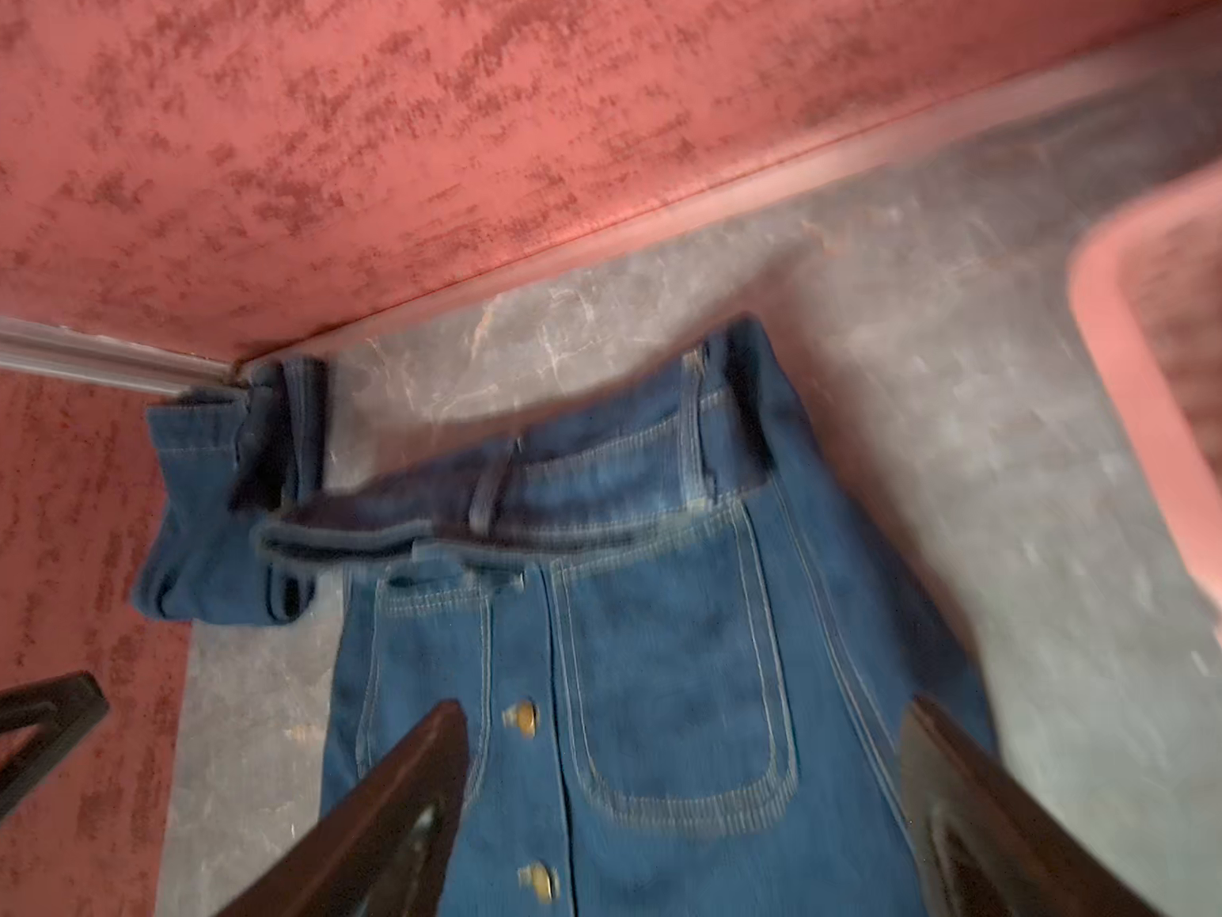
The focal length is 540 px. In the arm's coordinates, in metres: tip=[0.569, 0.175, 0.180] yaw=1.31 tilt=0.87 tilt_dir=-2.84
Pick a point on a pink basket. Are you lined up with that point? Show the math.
Pink basket: at (1162, 275)
Going straight down, the gripper lands at: (847, 645)
Gap right in the picture: about 0.097 m
Gap up in the picture: about 0.093 m
Picture right, in the arm's axes = (cos(yaw), sin(yaw)) = (cos(1.31), sin(1.31)) = (0.258, 0.966)
Picture up, in the arm's axes = (-sin(yaw), cos(yaw)) = (-0.966, 0.258)
Move = gap right * picture right + gap up * picture up = 0.097 * (0.258, 0.966) + 0.093 * (-0.966, 0.258) = (-0.065, 0.118) m
Goal = tip + move = (0.569, 0.175) + (-0.065, 0.118) = (0.504, 0.293) m
Length of the move = sqrt((-0.065)^2 + 0.118^2) = 0.135 m
Lined up (within 0.02 m)? 0.135 >= 0.02, so no
